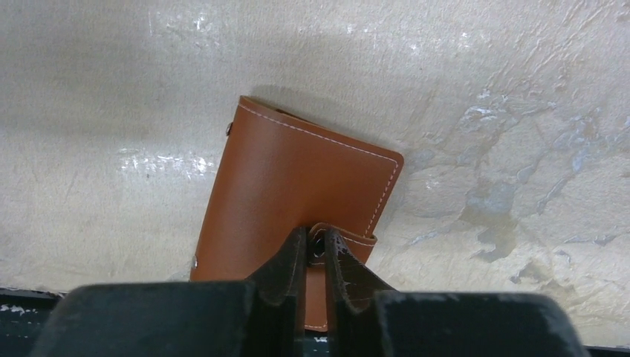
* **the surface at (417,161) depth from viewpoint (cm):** 16
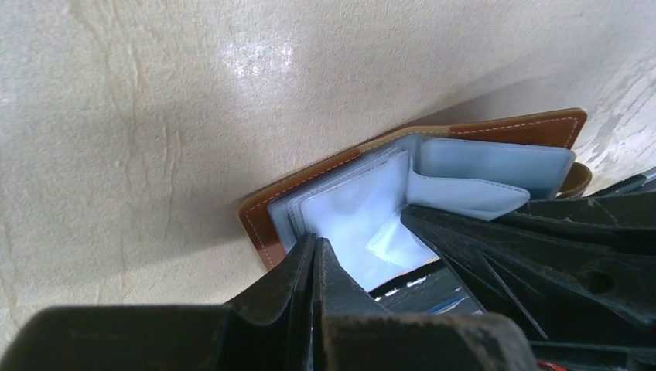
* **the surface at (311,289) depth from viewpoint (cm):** 9
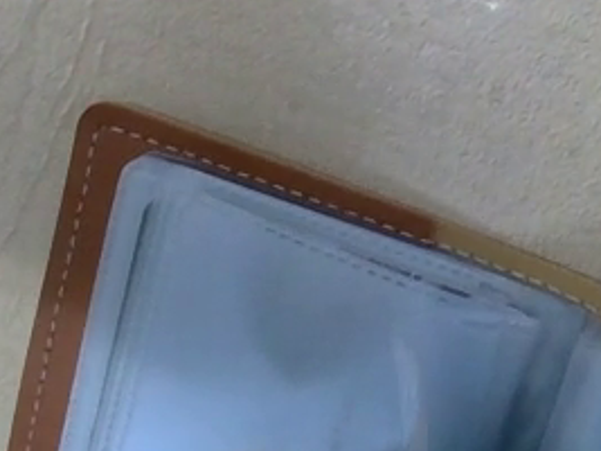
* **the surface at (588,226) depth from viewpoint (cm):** 14
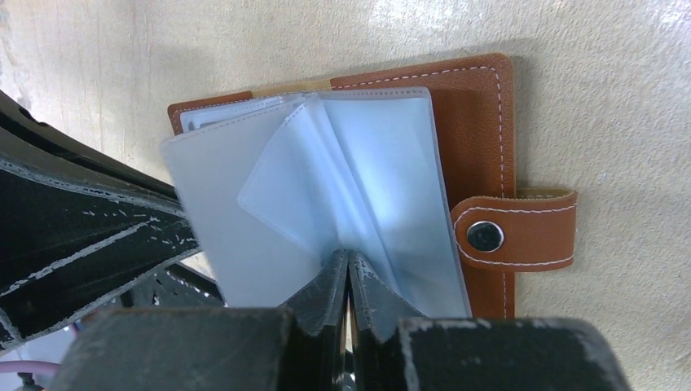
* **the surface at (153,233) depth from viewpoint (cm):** 14
